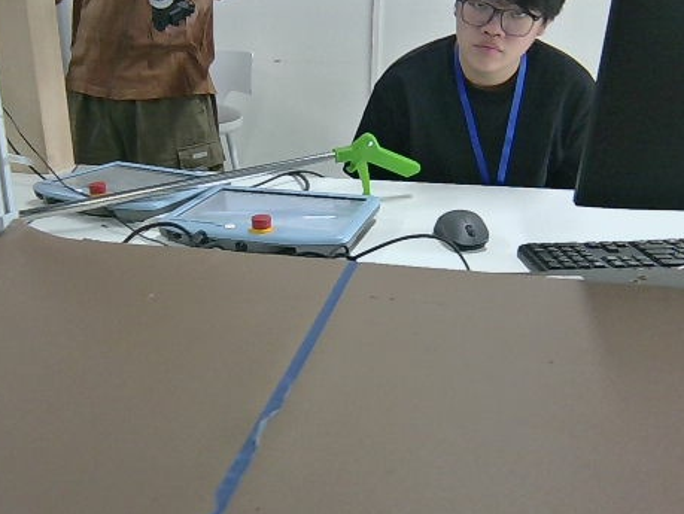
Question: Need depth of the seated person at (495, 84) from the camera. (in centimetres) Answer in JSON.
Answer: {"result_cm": 136.3}

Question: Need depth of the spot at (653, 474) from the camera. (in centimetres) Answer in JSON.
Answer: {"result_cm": 38.5}

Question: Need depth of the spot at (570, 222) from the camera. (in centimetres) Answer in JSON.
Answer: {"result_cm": 110.4}

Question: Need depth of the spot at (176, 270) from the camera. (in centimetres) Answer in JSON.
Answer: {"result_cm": 65.0}

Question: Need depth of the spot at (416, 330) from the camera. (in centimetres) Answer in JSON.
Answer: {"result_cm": 54.1}

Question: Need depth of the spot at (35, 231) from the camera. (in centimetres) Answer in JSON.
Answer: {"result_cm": 73.4}

